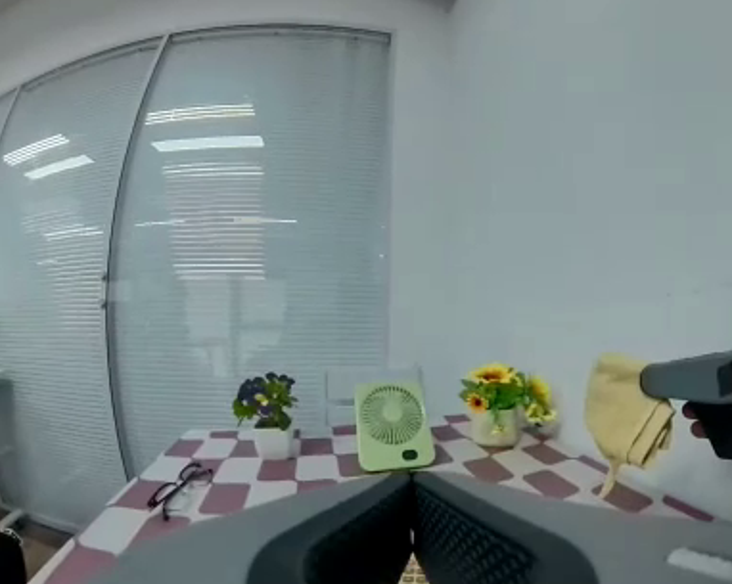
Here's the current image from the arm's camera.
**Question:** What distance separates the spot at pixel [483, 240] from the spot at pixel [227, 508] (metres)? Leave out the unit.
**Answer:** 0.897

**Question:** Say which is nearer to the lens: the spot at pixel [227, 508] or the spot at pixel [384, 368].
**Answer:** spot at pixel [227, 508]

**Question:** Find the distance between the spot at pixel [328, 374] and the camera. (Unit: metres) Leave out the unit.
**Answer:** 0.963

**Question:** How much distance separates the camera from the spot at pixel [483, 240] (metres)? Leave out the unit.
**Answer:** 0.851

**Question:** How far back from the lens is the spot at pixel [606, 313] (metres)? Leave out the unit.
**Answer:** 0.408

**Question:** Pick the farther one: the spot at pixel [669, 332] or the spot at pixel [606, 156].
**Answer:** spot at pixel [606, 156]

